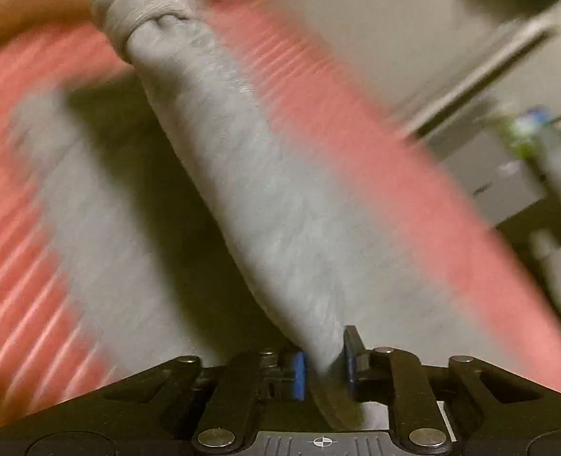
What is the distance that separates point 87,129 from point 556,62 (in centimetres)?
192.2

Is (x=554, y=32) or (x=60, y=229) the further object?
(x=554, y=32)

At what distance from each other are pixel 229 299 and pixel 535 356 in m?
0.522

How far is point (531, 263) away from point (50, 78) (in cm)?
174.2

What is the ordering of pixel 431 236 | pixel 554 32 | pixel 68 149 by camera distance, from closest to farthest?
1. pixel 68 149
2. pixel 431 236
3. pixel 554 32

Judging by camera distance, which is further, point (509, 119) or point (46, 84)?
point (509, 119)

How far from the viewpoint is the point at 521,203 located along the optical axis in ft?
4.398

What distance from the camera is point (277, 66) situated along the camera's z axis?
1.167ft

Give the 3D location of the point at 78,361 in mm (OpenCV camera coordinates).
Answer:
(-86, 53, 126)

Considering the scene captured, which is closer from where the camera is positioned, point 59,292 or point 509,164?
point 59,292

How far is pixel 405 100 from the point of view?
1689 mm

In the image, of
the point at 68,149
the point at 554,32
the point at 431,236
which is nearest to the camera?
the point at 68,149

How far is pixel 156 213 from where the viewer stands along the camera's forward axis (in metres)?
0.181

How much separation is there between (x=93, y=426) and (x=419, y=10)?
185.9 cm

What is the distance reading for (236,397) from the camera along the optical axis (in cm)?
7.5

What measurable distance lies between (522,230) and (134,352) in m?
1.790

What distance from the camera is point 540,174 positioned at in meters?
1.277

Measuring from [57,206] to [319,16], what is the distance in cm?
181.1

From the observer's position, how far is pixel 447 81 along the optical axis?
1.540m

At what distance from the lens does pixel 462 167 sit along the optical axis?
1.367m

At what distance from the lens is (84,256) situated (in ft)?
0.492

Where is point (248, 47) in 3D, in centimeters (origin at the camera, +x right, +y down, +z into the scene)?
(-3.7, -18.5, 33.8)

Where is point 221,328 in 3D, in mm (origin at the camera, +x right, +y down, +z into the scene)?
(-29, 48, 169)
